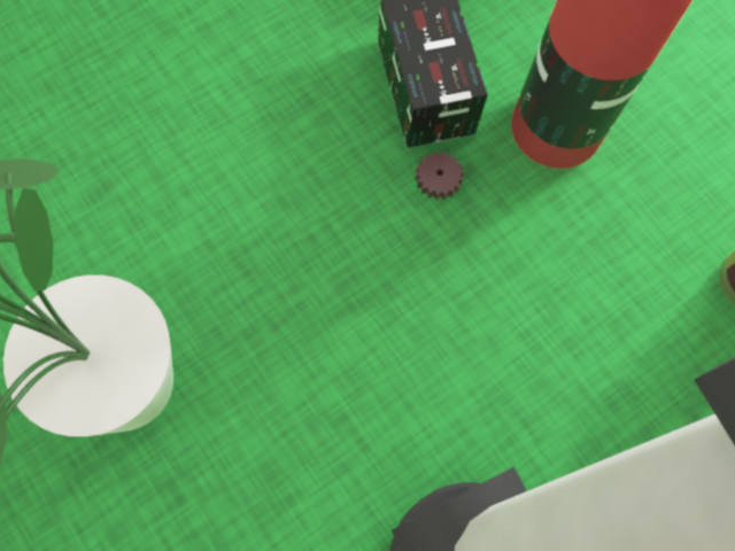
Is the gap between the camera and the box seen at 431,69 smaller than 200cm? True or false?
True
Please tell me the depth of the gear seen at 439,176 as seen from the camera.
The gear seen at 439,176 appears at a camera distance of 76.5cm.
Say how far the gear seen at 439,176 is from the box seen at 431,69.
The real-world distance between the gear seen at 439,176 and the box seen at 431,69 is approximately 9.6cm.
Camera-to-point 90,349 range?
From the viewpoint of this photo, point 90,349 is 61.0cm away.
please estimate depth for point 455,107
In camera coordinates, point 455,107 has a depth of 73.3cm.
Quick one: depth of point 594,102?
Relative to the camera, point 594,102 sits at a depth of 67.1cm.
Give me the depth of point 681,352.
From the viewpoint of this photo, point 681,352 is 73.4cm away.
